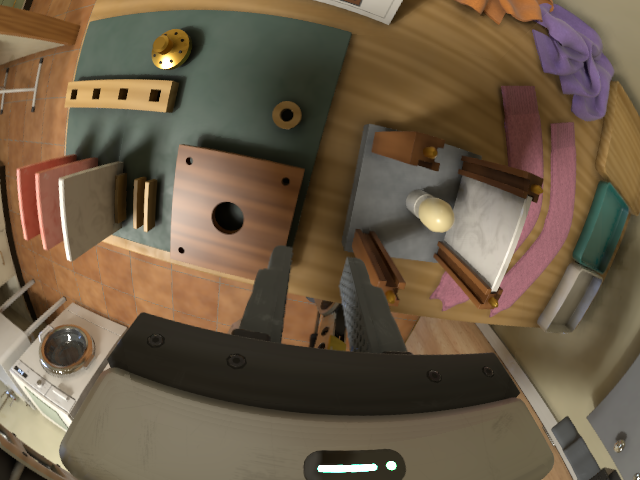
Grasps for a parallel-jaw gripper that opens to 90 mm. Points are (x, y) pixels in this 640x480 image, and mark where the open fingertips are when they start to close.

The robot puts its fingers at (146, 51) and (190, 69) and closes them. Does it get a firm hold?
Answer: Yes

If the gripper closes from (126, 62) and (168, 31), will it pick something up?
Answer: No

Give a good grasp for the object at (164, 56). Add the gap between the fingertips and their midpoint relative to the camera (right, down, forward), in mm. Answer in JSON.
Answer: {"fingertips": [[149, 66], [196, 34]], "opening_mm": 71, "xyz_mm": [-178, -229, 224]}

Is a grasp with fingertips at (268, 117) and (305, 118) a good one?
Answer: Yes

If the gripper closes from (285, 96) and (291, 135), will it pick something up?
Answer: Yes

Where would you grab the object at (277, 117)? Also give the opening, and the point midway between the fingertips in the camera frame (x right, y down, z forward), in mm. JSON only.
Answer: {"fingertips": [[271, 133], [303, 99]], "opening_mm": 54, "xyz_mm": [-37, -142, 278]}

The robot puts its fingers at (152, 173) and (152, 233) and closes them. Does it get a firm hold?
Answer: Yes

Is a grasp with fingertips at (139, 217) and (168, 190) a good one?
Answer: No

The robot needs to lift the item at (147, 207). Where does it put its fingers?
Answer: [[151, 233], [154, 172]]

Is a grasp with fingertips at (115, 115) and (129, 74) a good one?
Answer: Yes

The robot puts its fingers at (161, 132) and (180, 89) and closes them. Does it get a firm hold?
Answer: No

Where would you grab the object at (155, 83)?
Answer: [[111, 115], [119, 73]]

